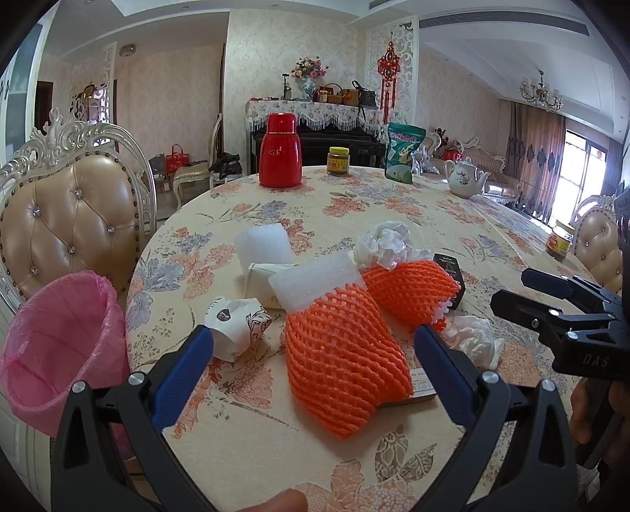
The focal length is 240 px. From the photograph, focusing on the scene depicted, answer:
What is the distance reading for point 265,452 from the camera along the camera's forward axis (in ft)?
0.47

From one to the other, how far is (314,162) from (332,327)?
250.9 centimetres

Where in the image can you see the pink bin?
[59, 347]

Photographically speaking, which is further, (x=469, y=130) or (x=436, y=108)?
(x=469, y=130)

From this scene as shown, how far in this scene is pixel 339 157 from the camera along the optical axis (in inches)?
34.06

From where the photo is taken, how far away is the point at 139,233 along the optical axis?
20.12 inches

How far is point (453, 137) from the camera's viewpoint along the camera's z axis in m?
3.47

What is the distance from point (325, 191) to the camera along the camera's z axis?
71.2 centimetres

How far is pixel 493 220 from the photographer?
649mm

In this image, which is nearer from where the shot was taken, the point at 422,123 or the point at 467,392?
the point at 467,392

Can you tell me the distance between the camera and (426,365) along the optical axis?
0.312 feet

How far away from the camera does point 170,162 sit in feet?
10.17

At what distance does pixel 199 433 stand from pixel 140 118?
4.35 meters

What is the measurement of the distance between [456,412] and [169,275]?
0.38 metres

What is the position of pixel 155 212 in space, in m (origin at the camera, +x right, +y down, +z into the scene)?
(-0.414, -0.122, 0.530)

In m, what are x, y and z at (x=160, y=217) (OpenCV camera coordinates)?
(-1.865, -0.512, 2.497)

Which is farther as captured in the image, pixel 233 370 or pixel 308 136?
pixel 308 136

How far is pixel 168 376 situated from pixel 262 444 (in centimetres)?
13.2
